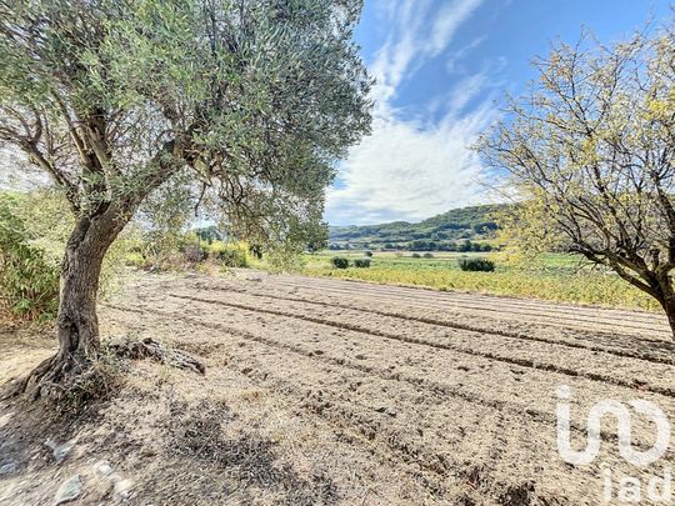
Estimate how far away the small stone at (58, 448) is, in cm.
358.0
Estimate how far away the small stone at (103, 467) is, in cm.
324.8
